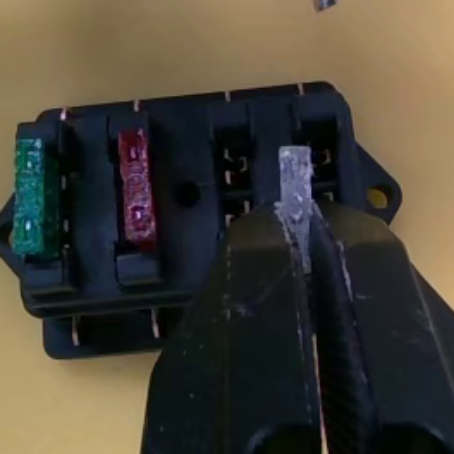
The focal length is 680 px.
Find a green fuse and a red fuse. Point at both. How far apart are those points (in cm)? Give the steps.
Green fuse: pixel (36, 222), depth ≈ 12.0 cm
Red fuse: pixel (140, 215), depth ≈ 12.3 cm
Gap in the image plane ≈ 1.8 cm
Depth gap = 12.3 − 12.0 = 0.3 cm
Total distance = √(gap in the image plane² + depth gap²) = √(1.8² + 0.3²) = 1.8 cm
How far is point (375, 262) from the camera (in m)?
0.076
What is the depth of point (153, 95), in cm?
14.9
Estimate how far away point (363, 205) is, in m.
0.130
